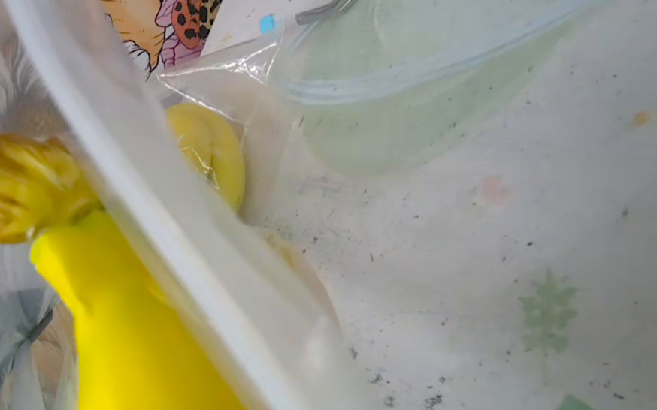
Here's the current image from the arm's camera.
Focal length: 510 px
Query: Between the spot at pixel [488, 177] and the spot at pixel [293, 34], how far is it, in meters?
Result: 0.239 meters or so.
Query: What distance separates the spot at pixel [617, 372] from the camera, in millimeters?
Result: I'd estimate 229 millimeters.
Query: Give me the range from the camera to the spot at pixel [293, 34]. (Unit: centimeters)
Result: Roughly 46.5 centimeters from the viewpoint.
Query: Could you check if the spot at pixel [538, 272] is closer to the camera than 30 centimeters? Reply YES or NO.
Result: YES.
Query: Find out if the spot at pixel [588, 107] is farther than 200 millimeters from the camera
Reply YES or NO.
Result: YES.
